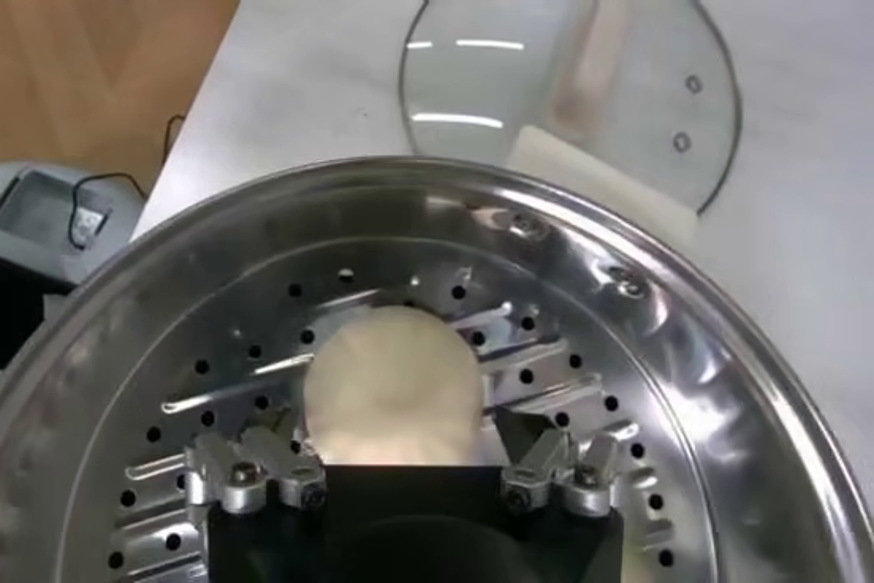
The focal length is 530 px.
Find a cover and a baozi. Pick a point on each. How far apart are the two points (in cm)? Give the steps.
Cover: pixel (558, 80), depth ≈ 41.1 cm
Baozi: pixel (391, 382), depth ≈ 20.0 cm
Offset in the image plane ≈ 24.6 cm
Depth offset = 41.1 - 20.0 = 21.1 cm
Total distance = sqrt(offset in the image plane^2 + depth offset^2) = sqrt(24.6^2 + 21.1^2) = 32.4 cm
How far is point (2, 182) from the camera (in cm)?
96.3
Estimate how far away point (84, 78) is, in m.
1.255
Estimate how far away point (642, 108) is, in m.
0.436
